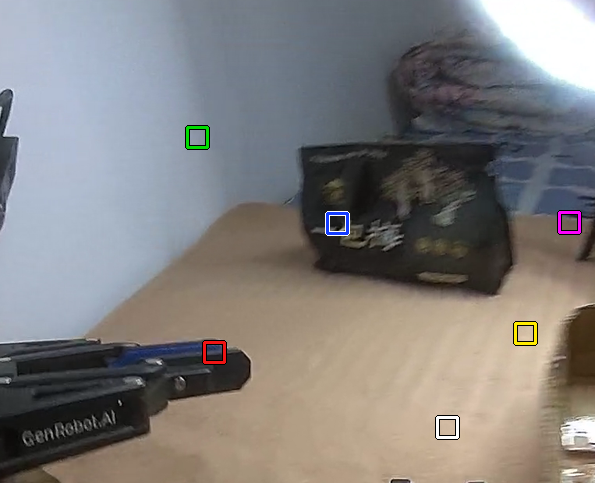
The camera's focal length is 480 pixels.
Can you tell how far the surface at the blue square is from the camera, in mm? 548 mm
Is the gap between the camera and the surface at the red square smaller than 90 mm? No
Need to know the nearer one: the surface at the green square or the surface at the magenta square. The surface at the magenta square
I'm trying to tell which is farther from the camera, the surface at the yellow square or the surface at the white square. The surface at the yellow square
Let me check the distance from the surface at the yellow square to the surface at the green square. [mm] 597 mm
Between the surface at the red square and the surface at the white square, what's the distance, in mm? 195 mm
